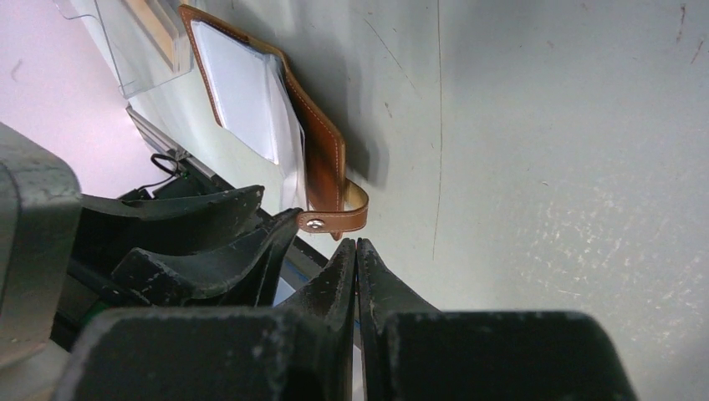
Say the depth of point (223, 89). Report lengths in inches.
10

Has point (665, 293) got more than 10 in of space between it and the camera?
Nope.

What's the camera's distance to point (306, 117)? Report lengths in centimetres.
20

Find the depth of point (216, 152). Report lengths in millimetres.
422

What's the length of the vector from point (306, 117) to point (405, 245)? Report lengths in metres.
0.10

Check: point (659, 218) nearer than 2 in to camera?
Nope.

